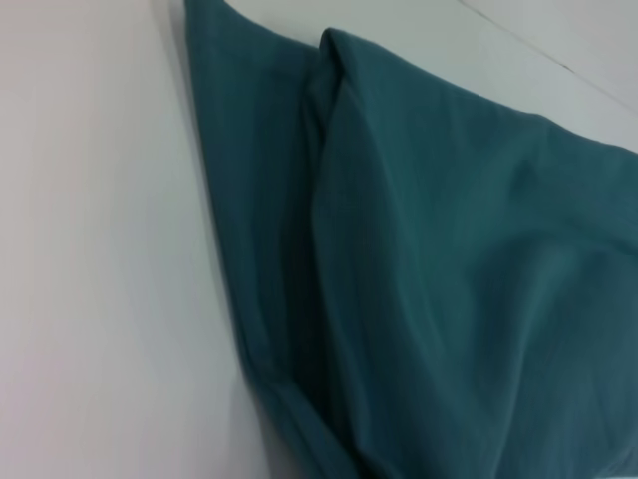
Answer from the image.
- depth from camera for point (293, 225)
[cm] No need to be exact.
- Depth: 24 cm.
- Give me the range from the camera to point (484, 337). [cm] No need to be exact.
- 27 cm, roughly.
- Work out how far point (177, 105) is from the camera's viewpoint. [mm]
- Approximately 232 mm.
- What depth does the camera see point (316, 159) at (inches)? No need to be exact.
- 10 in or so.
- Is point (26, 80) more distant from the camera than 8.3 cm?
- Yes
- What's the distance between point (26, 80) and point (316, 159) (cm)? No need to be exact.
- I'd say 11 cm.
